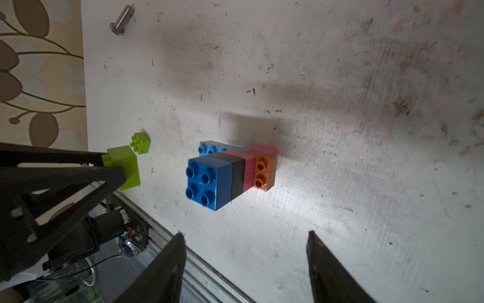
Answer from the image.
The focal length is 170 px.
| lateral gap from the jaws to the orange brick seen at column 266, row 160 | right 1.8 cm |
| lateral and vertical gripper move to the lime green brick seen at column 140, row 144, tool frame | left 21.6 cm, down 5.8 cm |
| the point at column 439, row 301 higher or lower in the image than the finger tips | lower |
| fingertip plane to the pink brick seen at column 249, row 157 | 7.9 cm |
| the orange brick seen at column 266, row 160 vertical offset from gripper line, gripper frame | up 0.5 cm |
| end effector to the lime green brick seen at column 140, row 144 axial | 24.4 cm |
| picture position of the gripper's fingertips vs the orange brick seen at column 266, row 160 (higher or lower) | lower |
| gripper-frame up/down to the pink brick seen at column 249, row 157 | up 0.8 cm |
